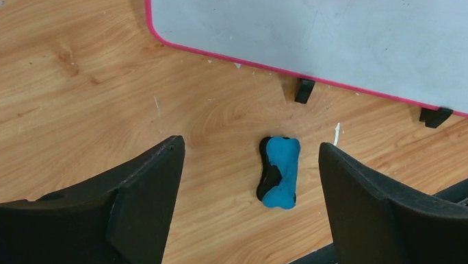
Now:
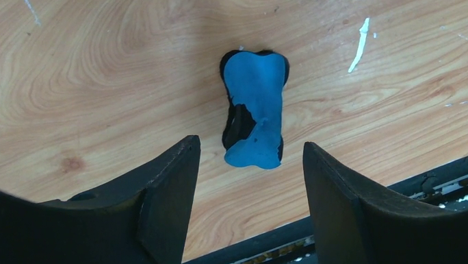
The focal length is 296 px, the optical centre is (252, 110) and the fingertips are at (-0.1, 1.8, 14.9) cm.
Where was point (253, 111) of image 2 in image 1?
[281, 170]
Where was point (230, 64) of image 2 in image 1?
[270, 142]
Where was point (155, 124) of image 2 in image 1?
[216, 180]
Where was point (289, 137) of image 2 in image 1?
[298, 191]
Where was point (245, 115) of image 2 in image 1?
[277, 172]
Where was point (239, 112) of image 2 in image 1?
[271, 172]
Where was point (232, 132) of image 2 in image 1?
[265, 185]
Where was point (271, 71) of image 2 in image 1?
[292, 147]
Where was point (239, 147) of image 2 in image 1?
[271, 193]
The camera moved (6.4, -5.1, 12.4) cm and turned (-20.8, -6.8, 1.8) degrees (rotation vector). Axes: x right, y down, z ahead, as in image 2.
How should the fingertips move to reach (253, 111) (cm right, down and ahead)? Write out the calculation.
Same point in image 1: (281, 170)
Lens distortion: small
Without the rotation = (281, 170) rotated by (20.8, 6.8, -1.8) degrees = (317, 60)
Shift in x = 317 - 253 = 64 px
Pixels from centre = 317 - 252 = 65 px
Depth = (focal length × move right - pixels from centre × move ahead) / shift = (296 × 6.4 - 65 × 12.4) / 64 = (1894.4 - 806) / 64 = 1088.4 / 64 = 17.0 cm
Right of the camera = (x - centre x) × depth / focal length = (253 - 252) × 17.0 / 296 = 0.1 cm
Down from the camera = (y - centre y) × depth / focal length = (111 - 110) × 17.0 / 296 = 0.1 cm
Offset = (right, down, depth) - fingertips = (0.1, 0.1, 17.0) - (-0.1, 1.8, 14.9) = (0.2, -1.7, 2.1) cm
Between the fingers? no
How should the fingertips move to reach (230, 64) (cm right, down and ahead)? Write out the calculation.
Same point in image 1: (270, 142)
Lens distortion: small
Without the rotation = (270, 142) rotated by (20.8, 6.8, -1.8) degrees = (306, 31)
Shift in x = 306 - 230 = 76 px
Pixels from centre = 306 - 252 = 54 px
Depth = (focal length × move right - pixels from centre × move ahead) / shift = (296 × 6.4 - 54 × 12.4) / 76 = (1894.4 - 669.6) / 76 = 1224.8 / 76 = 16.1 cm
Right of the camera = (x - centre x) × depth / focal length = (230 - 252) × 16.1 / 296 = -1.2 cm
Down from the camera = (y - centre y) × depth / focal length = (64 - 110) × 16.1 / 296 = -2.5 cm
Offset = (right, down, depth) - fingertips = (-1.2, -2.5, 16.1) - (-0.1, 1.8, 14.9) = (-1.1, -4.3, 1.2) cm
Between the fingers? no
